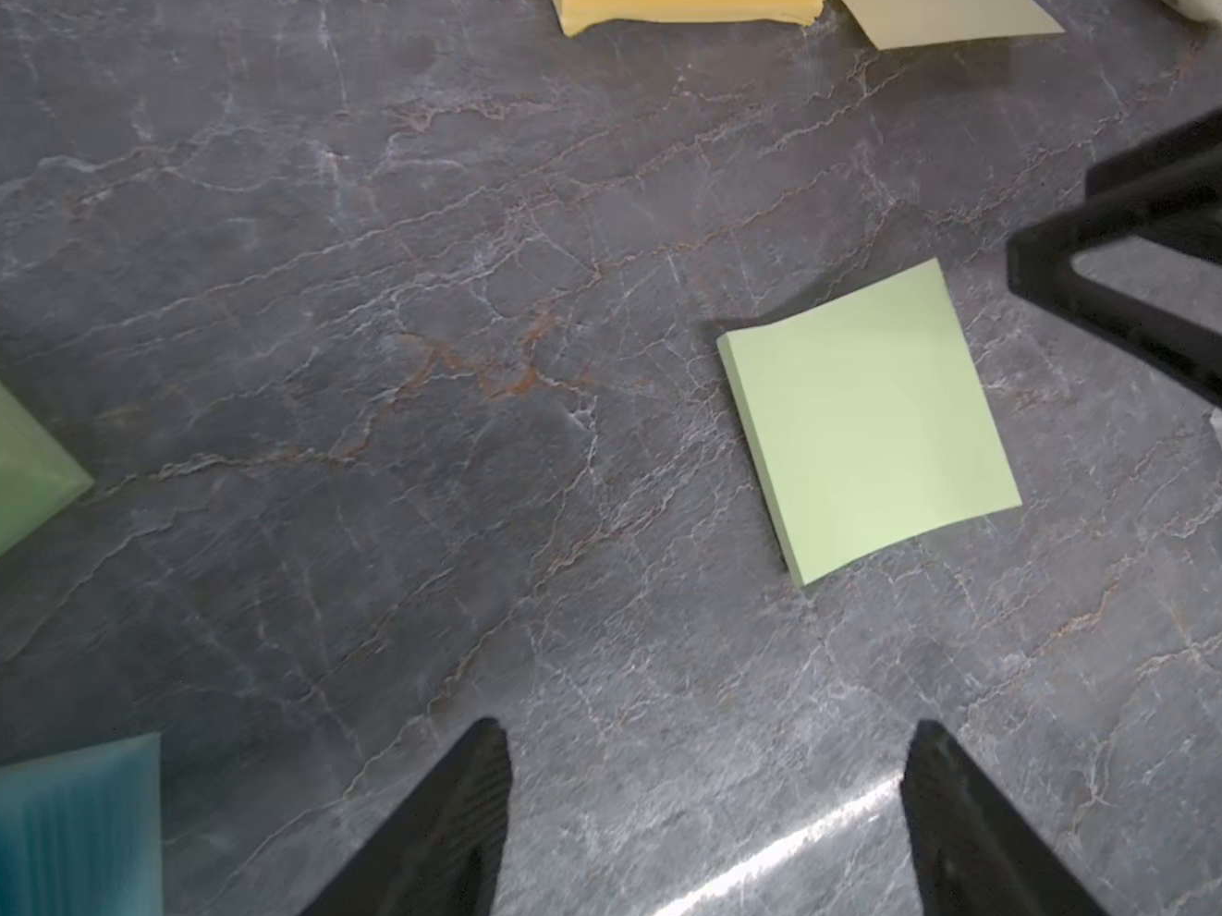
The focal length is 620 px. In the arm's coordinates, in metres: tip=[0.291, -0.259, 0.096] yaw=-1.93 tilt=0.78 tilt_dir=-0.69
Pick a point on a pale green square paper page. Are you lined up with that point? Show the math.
Pale green square paper page: at (877, 449)
Going straight down, the gripper lands at: (604, 676)
Gap right in the image ≈ 0.083 m
Gap up in the image ≈ 0.062 m
Image right, in the arm's axes = (cos(yaw), sin(yaw)) = (cos(-1.93), sin(-1.93)) = (-0.352, -0.936)
Image up, in the arm's axes = (-sin(yaw), cos(yaw)) = (0.936, -0.352)
Move = gap right × image right + gap up × image up = 0.083 × (-0.352, -0.936) + 0.062 × (0.936, -0.352) = (0.029, -0.100) m
Target = tip + move = (0.291, -0.259) + (0.029, -0.100) = (0.320, -0.359) m
Distance to move = √(0.029² + (-0.100)²) = 0.104 m
Lined up (within 0.02 m)? 0.104 ≥ 0.02, so no
